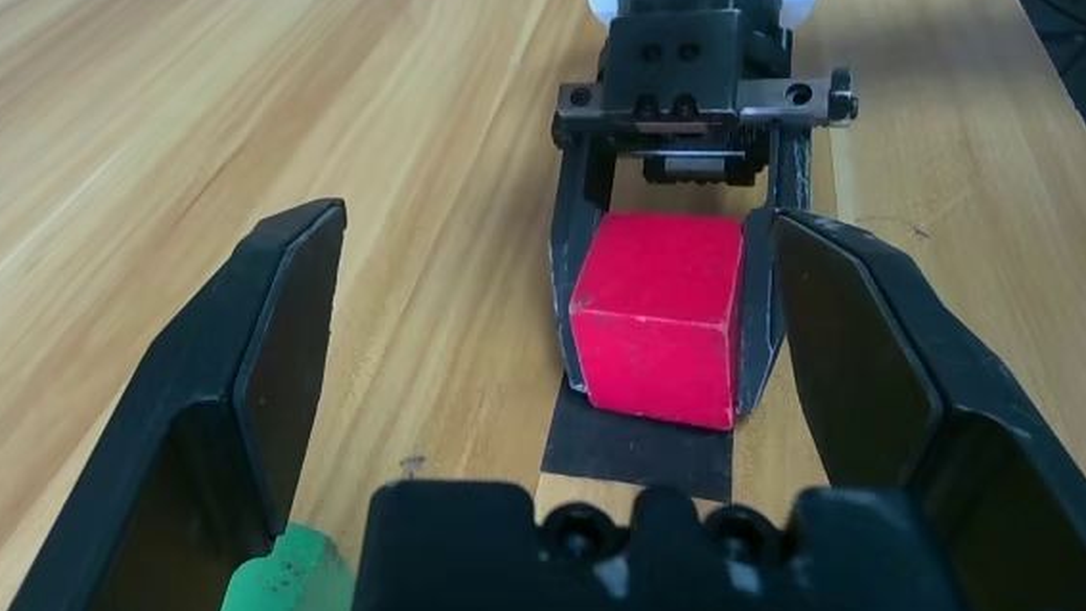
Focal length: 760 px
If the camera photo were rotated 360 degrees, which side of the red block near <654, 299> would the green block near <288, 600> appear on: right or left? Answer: Left
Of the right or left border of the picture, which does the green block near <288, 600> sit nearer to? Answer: Left
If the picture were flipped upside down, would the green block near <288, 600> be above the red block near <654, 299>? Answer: Yes
